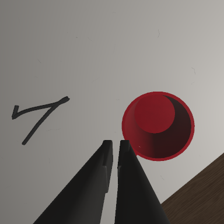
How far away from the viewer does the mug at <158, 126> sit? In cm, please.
Roughly 22.7 centimeters from the viewpoint.
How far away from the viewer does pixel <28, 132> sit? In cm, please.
Roughly 29.7 centimeters from the viewpoint.
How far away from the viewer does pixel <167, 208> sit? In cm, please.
Roughly 120.2 centimeters from the viewpoint.
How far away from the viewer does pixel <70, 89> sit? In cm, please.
Roughly 26.3 centimeters from the viewpoint.
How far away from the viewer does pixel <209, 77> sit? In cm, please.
Roughly 20.2 centimeters from the viewpoint.
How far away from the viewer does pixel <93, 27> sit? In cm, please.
Roughly 23.8 centimeters from the viewpoint.
